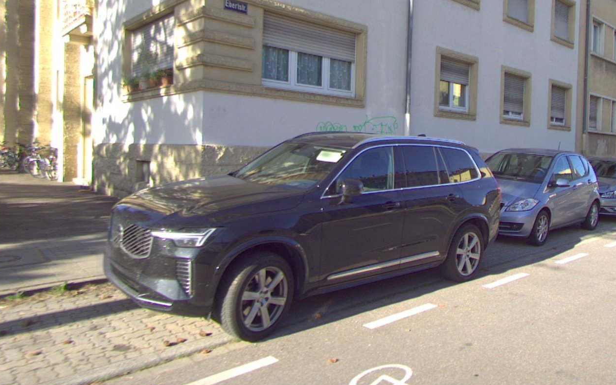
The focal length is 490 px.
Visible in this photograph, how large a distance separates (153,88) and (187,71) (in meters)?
1.40

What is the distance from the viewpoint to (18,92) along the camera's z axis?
21.2m

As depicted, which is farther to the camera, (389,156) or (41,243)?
(41,243)

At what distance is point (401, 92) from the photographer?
11.7 metres

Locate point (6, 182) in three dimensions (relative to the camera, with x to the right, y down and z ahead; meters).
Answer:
(-8.72, -0.30, 14.71)

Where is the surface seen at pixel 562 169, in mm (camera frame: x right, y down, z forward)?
(4704, -399, 8662)

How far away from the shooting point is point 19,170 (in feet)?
66.0

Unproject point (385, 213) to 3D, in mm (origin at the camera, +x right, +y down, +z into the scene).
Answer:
(811, 207, 5001)

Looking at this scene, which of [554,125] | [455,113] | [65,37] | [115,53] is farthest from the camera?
[554,125]

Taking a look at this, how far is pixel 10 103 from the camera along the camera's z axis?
24122mm

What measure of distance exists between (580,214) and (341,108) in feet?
17.3

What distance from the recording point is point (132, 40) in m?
11.3

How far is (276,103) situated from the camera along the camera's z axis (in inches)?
371

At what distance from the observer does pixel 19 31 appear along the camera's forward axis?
2098 cm

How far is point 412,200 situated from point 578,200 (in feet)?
18.1

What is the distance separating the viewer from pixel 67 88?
51.2 feet

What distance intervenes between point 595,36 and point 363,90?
48.4 feet

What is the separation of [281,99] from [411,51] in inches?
159

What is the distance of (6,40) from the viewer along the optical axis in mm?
23745

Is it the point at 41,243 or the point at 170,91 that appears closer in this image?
the point at 41,243

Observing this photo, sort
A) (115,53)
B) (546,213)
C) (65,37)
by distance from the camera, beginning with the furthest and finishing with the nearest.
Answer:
(65,37), (115,53), (546,213)

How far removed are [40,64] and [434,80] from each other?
1453cm

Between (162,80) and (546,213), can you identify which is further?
(162,80)
